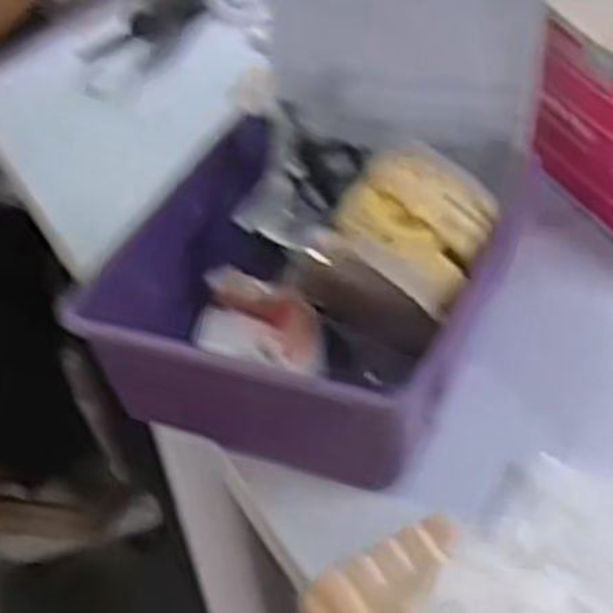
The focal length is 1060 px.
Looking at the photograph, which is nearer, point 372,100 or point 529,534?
point 529,534

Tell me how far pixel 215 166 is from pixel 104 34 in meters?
0.27

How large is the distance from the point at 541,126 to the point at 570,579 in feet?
0.80

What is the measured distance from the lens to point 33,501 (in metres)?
1.33

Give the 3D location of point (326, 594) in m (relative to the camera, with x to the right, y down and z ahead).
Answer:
(0.007, 0.106, 0.400)

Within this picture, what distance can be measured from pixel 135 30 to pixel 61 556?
2.664 feet

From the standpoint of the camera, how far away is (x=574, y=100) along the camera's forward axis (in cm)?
51.2

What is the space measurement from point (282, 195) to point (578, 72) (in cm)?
15.4

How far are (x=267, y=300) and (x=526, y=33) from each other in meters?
0.17

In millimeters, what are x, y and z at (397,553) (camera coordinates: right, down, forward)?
(34, 94, 408)

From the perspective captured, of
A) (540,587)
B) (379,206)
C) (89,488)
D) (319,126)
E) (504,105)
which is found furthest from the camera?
(89,488)

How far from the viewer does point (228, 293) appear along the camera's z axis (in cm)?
50.5

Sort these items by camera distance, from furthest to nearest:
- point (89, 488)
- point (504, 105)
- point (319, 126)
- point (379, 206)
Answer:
point (89, 488) → point (319, 126) → point (504, 105) → point (379, 206)

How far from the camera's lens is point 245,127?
54.6 cm

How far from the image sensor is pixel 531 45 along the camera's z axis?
1.582ft

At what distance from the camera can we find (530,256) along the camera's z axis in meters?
0.54

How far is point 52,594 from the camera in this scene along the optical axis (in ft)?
4.46

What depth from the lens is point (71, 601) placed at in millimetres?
1360

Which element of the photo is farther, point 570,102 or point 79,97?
point 79,97

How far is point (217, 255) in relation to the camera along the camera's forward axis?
528 millimetres

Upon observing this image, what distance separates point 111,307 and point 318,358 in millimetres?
93

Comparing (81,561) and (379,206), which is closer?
(379,206)

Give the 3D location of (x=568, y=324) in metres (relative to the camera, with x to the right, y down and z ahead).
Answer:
(0.125, 0.009, 0.504)
